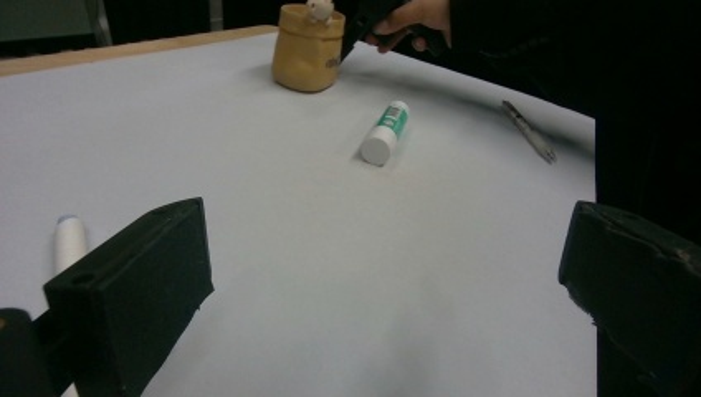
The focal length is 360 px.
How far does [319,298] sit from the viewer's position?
0.619ft

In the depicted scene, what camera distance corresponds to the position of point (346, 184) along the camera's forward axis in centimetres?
27.8

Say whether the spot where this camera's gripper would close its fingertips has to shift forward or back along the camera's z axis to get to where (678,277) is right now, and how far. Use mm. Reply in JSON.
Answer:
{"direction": "back", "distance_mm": 54}

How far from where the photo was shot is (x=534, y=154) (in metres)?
0.383

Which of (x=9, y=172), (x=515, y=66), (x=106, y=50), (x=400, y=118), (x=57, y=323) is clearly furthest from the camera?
(x=106, y=50)

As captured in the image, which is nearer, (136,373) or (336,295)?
(136,373)

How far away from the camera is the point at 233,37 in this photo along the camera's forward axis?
584mm

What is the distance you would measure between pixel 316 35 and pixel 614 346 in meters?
0.379

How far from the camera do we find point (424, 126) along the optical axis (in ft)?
1.284

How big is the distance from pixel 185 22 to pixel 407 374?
204.6 cm

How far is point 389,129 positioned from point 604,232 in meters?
0.245

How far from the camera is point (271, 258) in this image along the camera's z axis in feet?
0.673

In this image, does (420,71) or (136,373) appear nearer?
(136,373)

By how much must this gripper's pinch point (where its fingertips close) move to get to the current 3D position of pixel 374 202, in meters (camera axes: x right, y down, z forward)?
(0.008, -0.005, 0.152)

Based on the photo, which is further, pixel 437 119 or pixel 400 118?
pixel 437 119

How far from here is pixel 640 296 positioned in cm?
6.6

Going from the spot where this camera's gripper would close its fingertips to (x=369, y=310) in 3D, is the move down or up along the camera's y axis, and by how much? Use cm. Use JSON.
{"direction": "down", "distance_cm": 5.1}

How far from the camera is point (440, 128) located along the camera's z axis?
1.300ft

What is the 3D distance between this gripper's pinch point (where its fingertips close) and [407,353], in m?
0.091

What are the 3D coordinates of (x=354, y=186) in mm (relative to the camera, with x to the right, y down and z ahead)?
(3, -10, 278)

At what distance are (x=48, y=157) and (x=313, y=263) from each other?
0.198 metres

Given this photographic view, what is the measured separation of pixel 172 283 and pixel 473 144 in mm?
353

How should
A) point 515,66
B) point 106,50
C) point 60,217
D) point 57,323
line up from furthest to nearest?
point 106,50 → point 515,66 → point 60,217 → point 57,323

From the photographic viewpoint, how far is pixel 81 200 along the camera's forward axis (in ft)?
0.708

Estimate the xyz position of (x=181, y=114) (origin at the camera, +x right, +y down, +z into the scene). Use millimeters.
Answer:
(-153, -76, 322)

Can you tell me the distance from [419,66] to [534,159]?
280 millimetres

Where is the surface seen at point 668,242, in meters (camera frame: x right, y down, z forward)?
(0.058, 0.008, 0.065)
